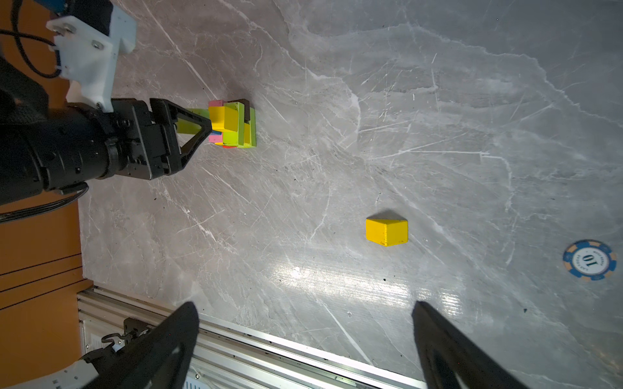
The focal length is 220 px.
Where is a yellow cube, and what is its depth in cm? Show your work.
Location: (388, 232)
Opposite edges: (365, 232), (407, 233)
Apparent size = √((407 − 365)² + (233 − 232)²) = 42 px
True size ≈ 5.5 cm
Depth = focal length × true size / apparent size = 220 × 5.5 / 42 = 28.8 cm
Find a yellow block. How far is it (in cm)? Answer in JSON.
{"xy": [224, 115], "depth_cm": 30.3}
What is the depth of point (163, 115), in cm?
20.9
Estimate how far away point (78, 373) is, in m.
0.349
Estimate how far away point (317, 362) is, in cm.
36.1
